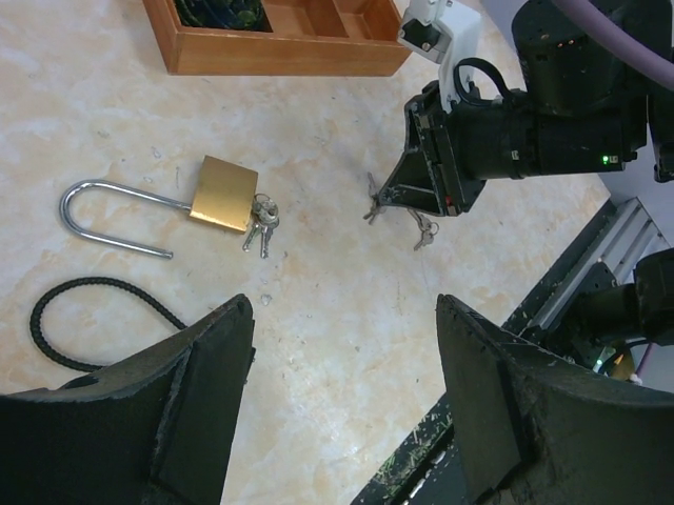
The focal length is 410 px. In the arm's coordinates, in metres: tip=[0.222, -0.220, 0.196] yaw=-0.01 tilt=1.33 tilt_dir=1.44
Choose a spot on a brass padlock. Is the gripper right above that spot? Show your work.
Brass padlock: pixel (225, 188)
Spot straight below the gripper: (235, 373)
Offset right in the picture ≈ -0.028 m
Offset up in the picture ≈ 0.137 m
Picture right, in the arm's axes = (cos(yaw), sin(yaw)) = (cos(-0.01), sin(-0.01)) = (1.000, -0.010)
Picture up, in the arm's axes = (-sin(yaw), cos(yaw)) = (0.010, 1.000)
Move = offset right * picture right + offset up * picture up = -0.028 * (1.000, -0.010) + 0.137 * (0.010, 1.000) = (-0.027, 0.137) m
New position = tip + move = (0.222, -0.220) + (-0.027, 0.137) = (0.195, -0.083) m
Distance to move = sqrt((-0.027)^2 + 0.137^2) = 0.140 m
Lined up (within 0.02 m)? 0.140 >= 0.02, so no
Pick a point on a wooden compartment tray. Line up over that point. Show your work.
Wooden compartment tray: pixel (317, 37)
Spot straight below the gripper: (235, 373)
Offset right in the picture ≈ 0.028 m
Offset up in the picture ≈ 0.300 m
Picture right, in the arm's axes = (cos(yaw), sin(yaw)) = (cos(-0.01), sin(-0.01)) = (1.000, -0.010)
Picture up, in the arm's axes = (-sin(yaw), cos(yaw)) = (0.010, 1.000)
Move = offset right * picture right + offset up * picture up = 0.028 * (1.000, -0.010) + 0.300 * (0.010, 1.000) = (0.031, 0.300) m
New position = tip + move = (0.222, -0.220) + (0.031, 0.300) = (0.253, 0.080) m
Distance to move = sqrt(0.031^2 + 0.300^2) = 0.302 m
Lined up before moving (within 0.02 m)? 0.302 >= 0.02, so no
